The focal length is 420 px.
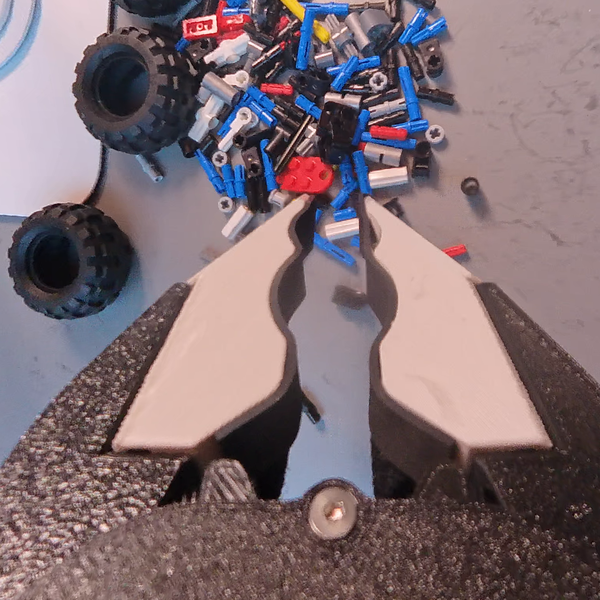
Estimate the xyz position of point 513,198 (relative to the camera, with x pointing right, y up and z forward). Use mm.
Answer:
(91, 44, 163)

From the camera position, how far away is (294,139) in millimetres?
183

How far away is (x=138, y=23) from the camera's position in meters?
0.21

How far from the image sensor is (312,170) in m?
0.18

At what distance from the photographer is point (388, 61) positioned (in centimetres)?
16.7

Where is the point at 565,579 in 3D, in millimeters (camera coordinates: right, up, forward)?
(30, -30, 48)

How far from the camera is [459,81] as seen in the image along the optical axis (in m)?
0.16

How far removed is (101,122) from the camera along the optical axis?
19.0 centimetres

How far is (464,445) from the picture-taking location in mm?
65

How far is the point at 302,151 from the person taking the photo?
18.2 centimetres

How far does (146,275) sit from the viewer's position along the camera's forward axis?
0.22 meters

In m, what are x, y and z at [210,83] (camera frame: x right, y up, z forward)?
(-0.039, 0.100, 0.184)
